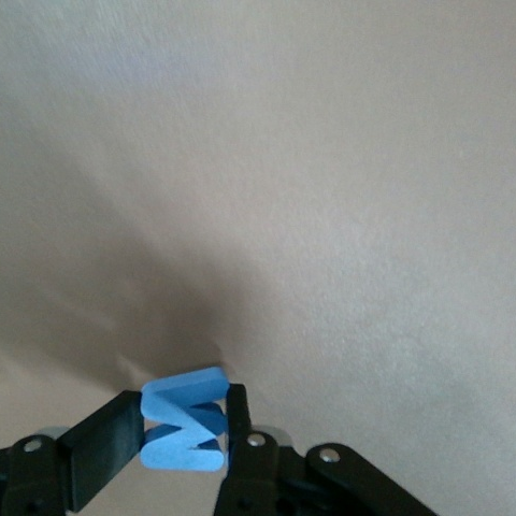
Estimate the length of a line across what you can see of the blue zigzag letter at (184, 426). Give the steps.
Real span ≈ 3.4 cm
Endpoints: (184, 374), (184, 469)
Span in pixels = 469 - 374 = 95 px
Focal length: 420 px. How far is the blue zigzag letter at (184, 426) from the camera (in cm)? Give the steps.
Distance = focal length × real span / span in pixels = 420 × 3.4 / 95 = 15.0 cm
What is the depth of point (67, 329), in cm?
16.1
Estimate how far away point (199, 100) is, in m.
0.141
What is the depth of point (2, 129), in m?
0.143
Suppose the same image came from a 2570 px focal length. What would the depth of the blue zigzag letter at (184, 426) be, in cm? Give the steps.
Distance = focal length × real span / span in pixels = 2570 × 3.4 / 95 = 92.0 cm
